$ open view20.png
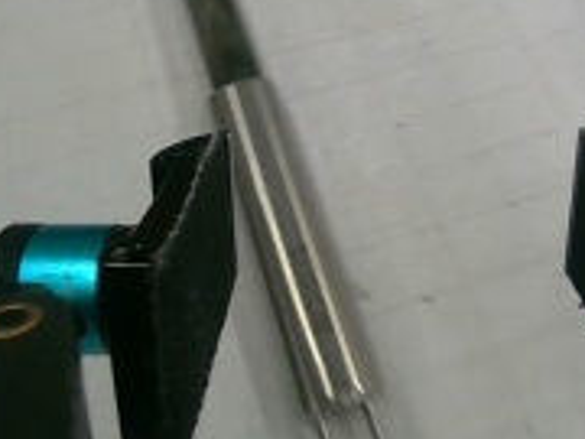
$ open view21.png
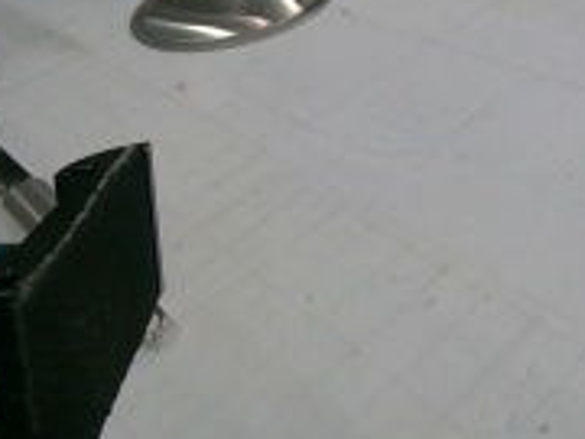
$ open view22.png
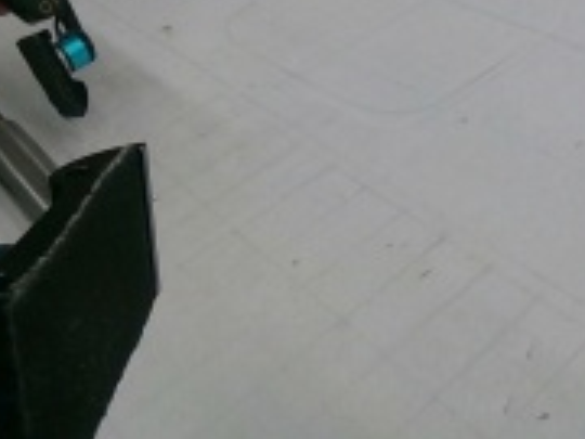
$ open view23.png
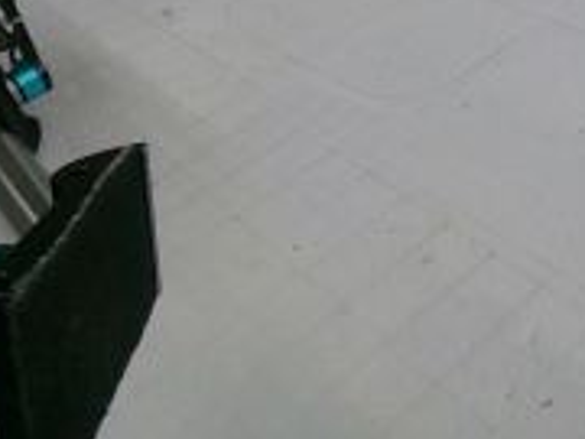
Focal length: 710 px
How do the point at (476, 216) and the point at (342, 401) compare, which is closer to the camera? Comparing the point at (476, 216) with the point at (342, 401), the nearer to the camera is the point at (342, 401).
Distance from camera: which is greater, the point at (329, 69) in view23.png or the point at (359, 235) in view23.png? Between the point at (329, 69) in view23.png and the point at (359, 235) in view23.png, the greater distance from the camera belongs to the point at (329, 69) in view23.png.
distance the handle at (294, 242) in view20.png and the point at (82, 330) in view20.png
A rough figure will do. Taking depth into account, the handle at (294, 242) in view20.png and the point at (82, 330) in view20.png are 12 centimetres apart.
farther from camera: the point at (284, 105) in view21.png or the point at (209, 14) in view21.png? Between the point at (284, 105) in view21.png and the point at (209, 14) in view21.png, the greater distance from the camera belongs to the point at (209, 14) in view21.png.
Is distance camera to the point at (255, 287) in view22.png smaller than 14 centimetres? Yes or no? No
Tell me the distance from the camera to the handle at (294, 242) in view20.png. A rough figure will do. The depth of the handle at (294, 242) in view20.png is 20 centimetres.
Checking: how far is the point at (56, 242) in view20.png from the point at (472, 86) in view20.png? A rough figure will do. The point at (56, 242) in view20.png and the point at (472, 86) in view20.png sit about 18 centimetres from each other.
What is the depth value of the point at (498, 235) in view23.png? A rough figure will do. From the lens, the point at (498, 235) in view23.png is about 23 centimetres away.
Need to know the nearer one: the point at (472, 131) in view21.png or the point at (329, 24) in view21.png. In the comparison between the point at (472, 131) in view21.png and the point at (329, 24) in view21.png, the closer to the camera is the point at (472, 131) in view21.png.
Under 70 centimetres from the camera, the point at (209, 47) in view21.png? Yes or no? Yes
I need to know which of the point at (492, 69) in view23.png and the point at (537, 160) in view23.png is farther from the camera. Of the point at (492, 69) in view23.png and the point at (537, 160) in view23.png, the one farther from the camera is the point at (492, 69) in view23.png.
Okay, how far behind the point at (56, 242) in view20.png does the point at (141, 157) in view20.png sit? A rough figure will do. From the camera, the point at (141, 157) in view20.png is more distant than the point at (56, 242) in view20.png by 14 centimetres.
